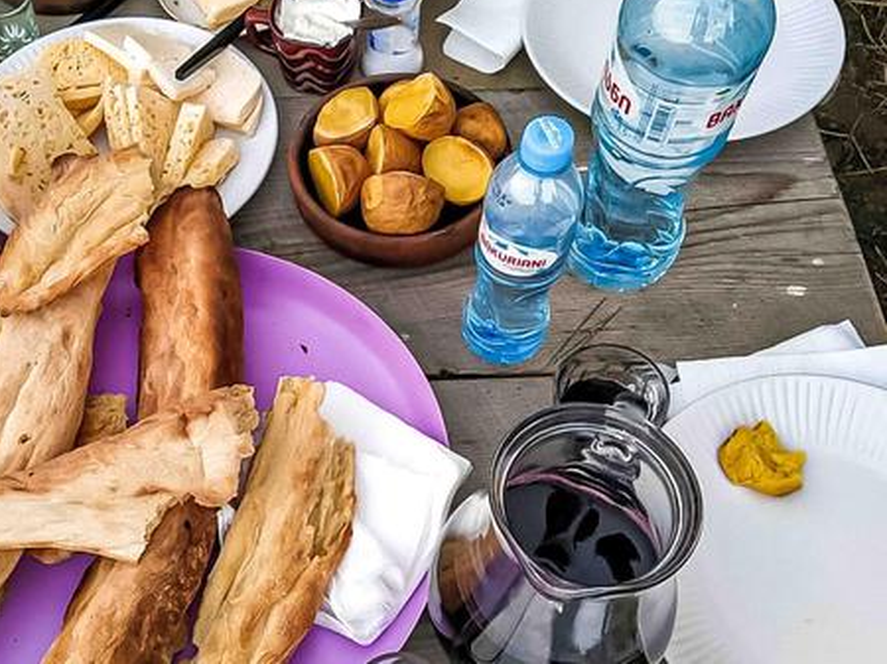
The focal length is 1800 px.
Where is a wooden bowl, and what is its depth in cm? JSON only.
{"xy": [351, 223], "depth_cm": 119.4}
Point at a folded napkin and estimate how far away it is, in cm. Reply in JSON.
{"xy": [383, 515], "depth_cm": 103.7}
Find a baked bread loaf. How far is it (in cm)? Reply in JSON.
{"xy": [52, 489], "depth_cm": 100.8}
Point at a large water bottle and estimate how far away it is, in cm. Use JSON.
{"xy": [671, 97], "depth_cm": 104.9}
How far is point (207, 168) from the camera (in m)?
1.210
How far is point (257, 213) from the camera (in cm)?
124.1
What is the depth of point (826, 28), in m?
1.279
